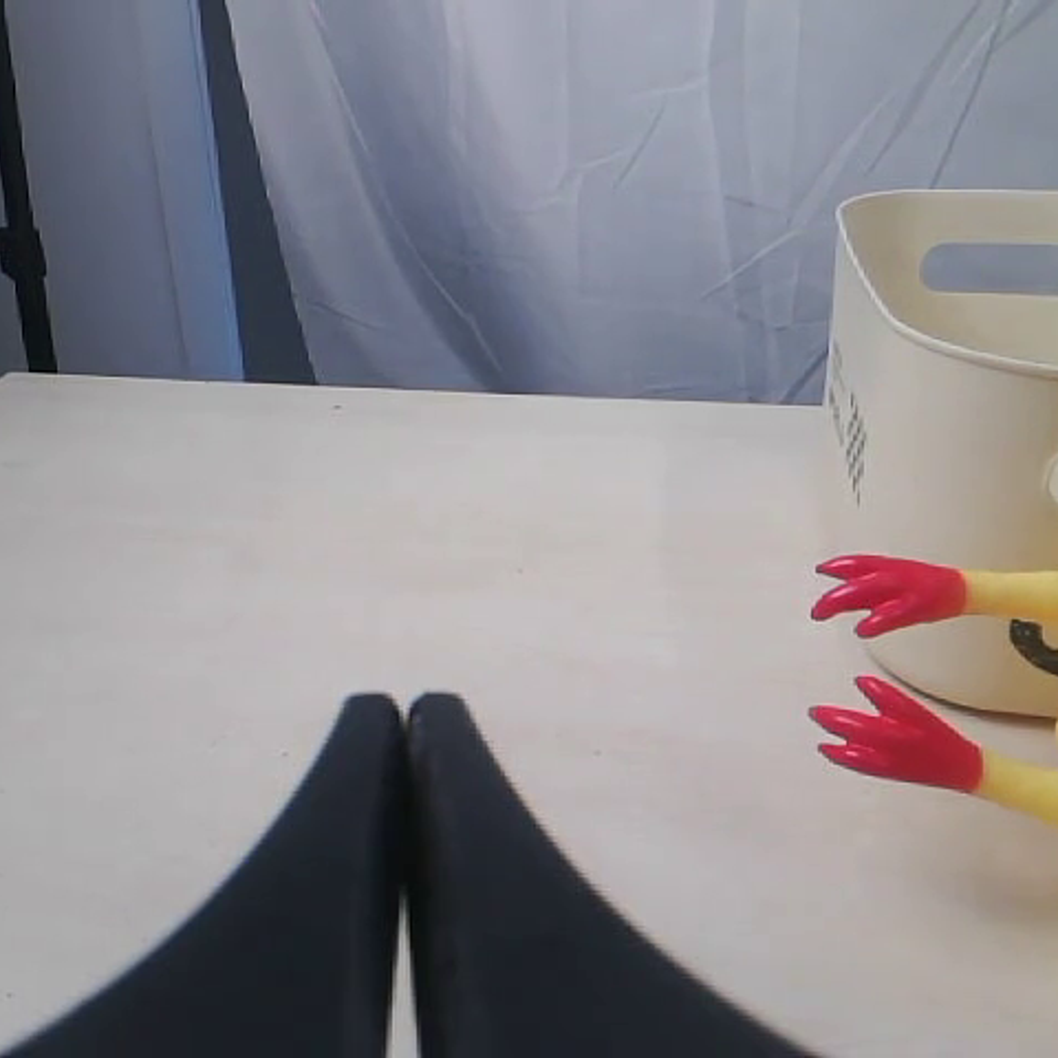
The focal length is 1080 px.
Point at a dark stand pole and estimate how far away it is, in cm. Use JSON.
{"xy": [14, 243], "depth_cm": 81.9}
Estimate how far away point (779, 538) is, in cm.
53.0
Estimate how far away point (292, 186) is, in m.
0.95
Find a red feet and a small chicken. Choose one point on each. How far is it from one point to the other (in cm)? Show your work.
Red feet: pixel (907, 594), depth ≈ 30.8 cm
Small chicken: pixel (900, 743), depth ≈ 28.8 cm
Offset in the image plane ≈ 3.9 cm
Depth offset = 30.8 − 28.8 = 2.0 cm
Distance = √(offset in the image plane² + depth offset²) = √(3.9² + 2.0²) = 4.4 cm
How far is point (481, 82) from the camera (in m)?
0.81
